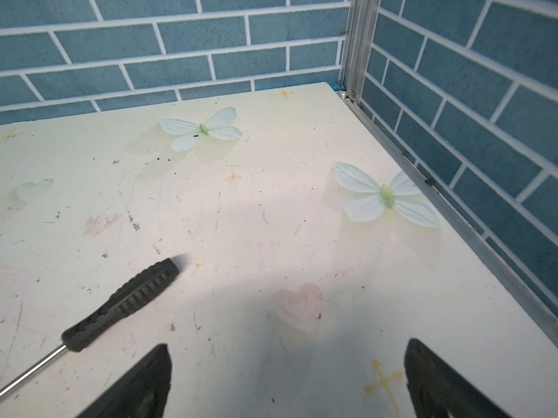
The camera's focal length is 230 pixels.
From the camera's viewpoint, the closer of point column 148, row 111 and point column 386, row 232 is point column 386, row 232.
The distance separating point column 246, row 36 and point column 453, row 262 is roughly 376 millimetres.
In this image, the depth of point column 524, row 68 is roughly 199 millimetres.
The straight-line distance between point column 148, row 111 and point column 244, row 276 is 309 millimetres.
